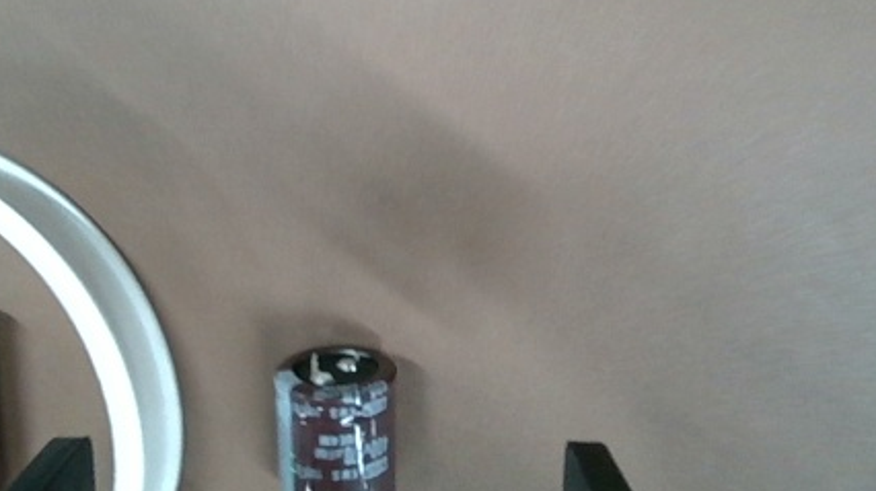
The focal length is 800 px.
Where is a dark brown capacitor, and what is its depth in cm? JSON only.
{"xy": [338, 459], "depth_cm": 19.1}
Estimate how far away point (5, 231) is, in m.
0.197
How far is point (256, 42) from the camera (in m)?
0.202
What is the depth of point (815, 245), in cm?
18.9
